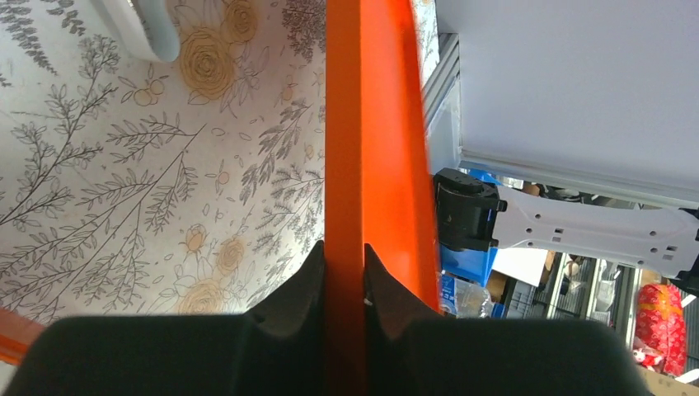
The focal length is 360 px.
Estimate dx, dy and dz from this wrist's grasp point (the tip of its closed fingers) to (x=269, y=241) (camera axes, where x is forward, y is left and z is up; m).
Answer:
(0.167, 0.071, -0.016)

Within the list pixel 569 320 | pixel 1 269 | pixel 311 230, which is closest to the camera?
pixel 569 320

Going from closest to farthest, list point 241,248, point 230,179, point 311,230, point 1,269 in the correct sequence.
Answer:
1. point 1,269
2. point 230,179
3. point 241,248
4. point 311,230

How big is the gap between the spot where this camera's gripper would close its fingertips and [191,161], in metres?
0.14

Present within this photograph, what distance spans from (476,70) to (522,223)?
370mm

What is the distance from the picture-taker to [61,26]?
6.23 inches

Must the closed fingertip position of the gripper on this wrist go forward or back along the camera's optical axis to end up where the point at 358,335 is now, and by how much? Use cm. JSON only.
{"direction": "back", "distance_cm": 4.8}

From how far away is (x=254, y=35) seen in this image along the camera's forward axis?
24.9 centimetres

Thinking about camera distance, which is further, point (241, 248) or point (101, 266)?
point (241, 248)

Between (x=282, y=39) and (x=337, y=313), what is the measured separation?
9.36 inches

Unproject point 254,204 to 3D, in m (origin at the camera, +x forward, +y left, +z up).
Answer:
(0.290, 0.079, -0.002)

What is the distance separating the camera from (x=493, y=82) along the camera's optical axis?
64.9 cm

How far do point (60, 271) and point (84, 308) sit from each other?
27mm

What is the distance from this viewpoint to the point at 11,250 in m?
0.16

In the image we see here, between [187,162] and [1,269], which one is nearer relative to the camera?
[1,269]

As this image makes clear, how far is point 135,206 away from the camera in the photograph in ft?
0.68

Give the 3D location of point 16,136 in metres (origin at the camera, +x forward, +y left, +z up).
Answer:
(0.154, 0.147, 0.029)

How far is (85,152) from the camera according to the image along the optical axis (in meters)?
0.18

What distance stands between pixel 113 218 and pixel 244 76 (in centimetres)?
12.6

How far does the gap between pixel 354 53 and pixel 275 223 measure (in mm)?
223

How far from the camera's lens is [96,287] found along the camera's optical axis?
0.20 m

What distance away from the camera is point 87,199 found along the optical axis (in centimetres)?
18.3

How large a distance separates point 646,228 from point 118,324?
461mm

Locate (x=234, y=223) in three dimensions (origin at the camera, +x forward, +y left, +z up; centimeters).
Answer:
(27.6, 9.1, -1.6)

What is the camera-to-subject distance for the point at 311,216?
0.36m

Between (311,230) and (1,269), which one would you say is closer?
(1,269)

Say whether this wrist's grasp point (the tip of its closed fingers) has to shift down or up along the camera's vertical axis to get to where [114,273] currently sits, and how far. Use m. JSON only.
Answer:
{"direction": "down", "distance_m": 0.023}
